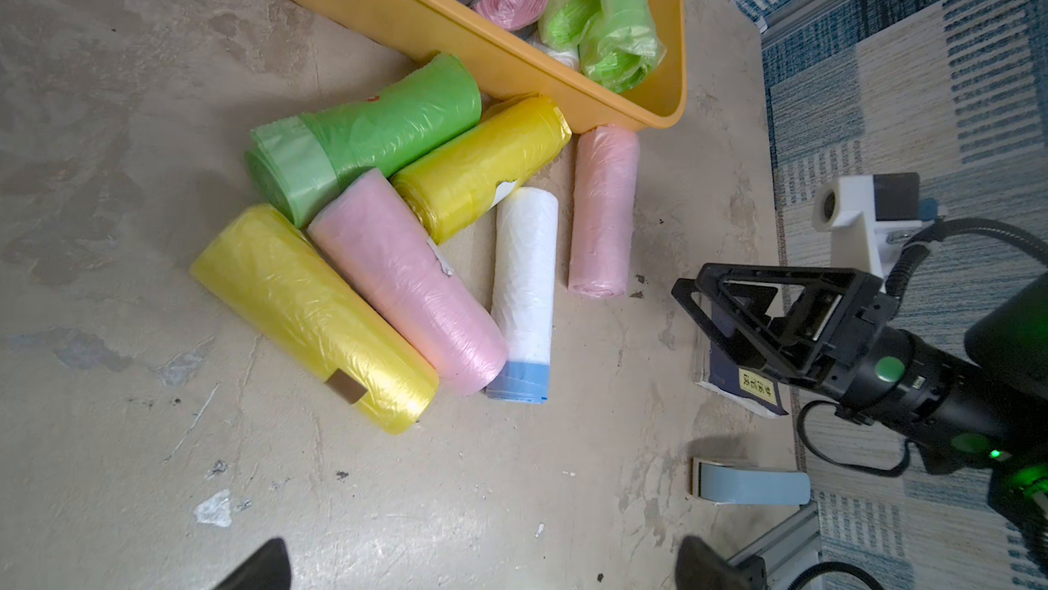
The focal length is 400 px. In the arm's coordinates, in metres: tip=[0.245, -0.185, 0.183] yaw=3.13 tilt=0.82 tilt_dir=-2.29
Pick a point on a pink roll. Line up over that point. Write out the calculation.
Pink roll: pixel (368, 232)
Spot straight below the gripper: (325, 453)
Offset right in the image ≈ 0.007 m
Offset up in the image ≈ 0.111 m
Image right, in the arm's axes = (cos(yaw), sin(yaw)) = (cos(3.13), sin(3.13)) = (-1.000, 0.012)
Image up, in the arm's axes = (-sin(yaw), cos(yaw)) = (-0.012, -1.000)
Move = offset right * image right + offset up * image up = 0.007 * (-1.000, 0.012) + 0.111 * (-0.012, -1.000) = (-0.008, -0.111) m
New position = tip + move = (0.245, -0.185) + (-0.008, -0.111) = (0.237, -0.296) m
Length of the move = sqrt((-0.008)^2 + (-0.111)^2) = 0.111 m
Already lined up (within 0.02 m)? 0.111 >= 0.02, so no
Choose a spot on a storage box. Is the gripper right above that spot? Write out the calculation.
Storage box: pixel (411, 18)
Spot straight below the gripper: (325, 453)
Offset right in the image ≈ 0.026 m
Offset up in the image ≈ 0.232 m
Image right, in the arm's axes = (cos(yaw), sin(yaw)) = (cos(3.13), sin(3.13)) = (-1.000, 0.012)
Image up, in the arm's axes = (-sin(yaw), cos(yaw)) = (-0.012, -1.000)
Move = offset right * image right + offset up * image up = 0.026 * (-1.000, 0.012) + 0.232 * (-0.012, -1.000) = (-0.029, -0.232) m
New position = tip + move = (0.245, -0.185) + (-0.029, -0.232) = (0.216, -0.417) m
Length of the move = sqrt((-0.029)^2 + (-0.232)^2) = 0.234 m
Lined up (within 0.02 m)? 0.234 >= 0.02, so no
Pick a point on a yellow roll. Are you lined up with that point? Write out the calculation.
Yellow roll: pixel (262, 269)
Spot straight below the gripper: (325, 453)
Offset right in the image ≈ -0.040 m
Offset up in the image ≈ 0.088 m
Image right, in the arm's axes = (cos(yaw), sin(yaw)) = (cos(3.13), sin(3.13)) = (-1.000, 0.012)
Image up, in the arm's axes = (-sin(yaw), cos(yaw)) = (-0.012, -1.000)
Move = offset right * image right + offset up * image up = -0.040 * (-1.000, 0.012) + 0.088 * (-0.012, -1.000) = (0.039, -0.088) m
New position = tip + move = (0.245, -0.185) + (0.039, -0.088) = (0.284, -0.273) m
Length of the move = sqrt(0.039^2 + (-0.088)^2) = 0.096 m
Lined up (within 0.02 m)? 0.096 >= 0.02, so no
